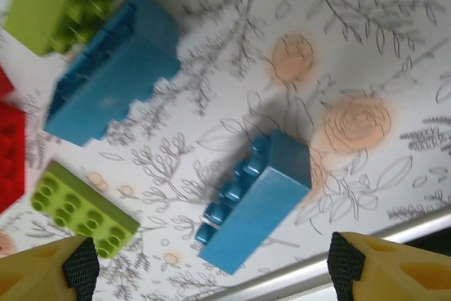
<question>Which way should a wrist camera swing, left or right, to re-center its view from the larger blue brick at (113,82) to the light blue brick at (260,200)?</question>
<answer>right</answer>
<question>If this photo were flipped upside down, would the light blue brick at (260,200) appear below the larger blue brick at (113,82)?</question>
<answer>no</answer>
<question>Starting at the light blue brick at (260,200) in the picture, which direction, right or left, leads horizontally to the larger blue brick at (113,82)?</question>
<answer>left</answer>
<question>Looking from the bottom of the picture upward, is the light blue brick at (260,200) seen earlier than the larger blue brick at (113,82)?</question>
<answer>yes</answer>
